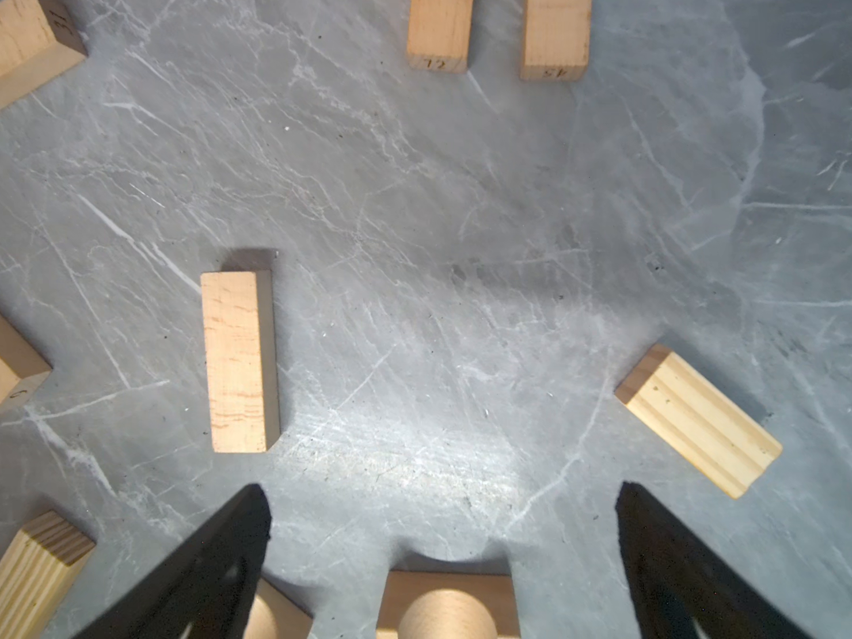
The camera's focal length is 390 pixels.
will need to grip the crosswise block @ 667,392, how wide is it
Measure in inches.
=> 1.1 inches
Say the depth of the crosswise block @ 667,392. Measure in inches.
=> 6.2 inches
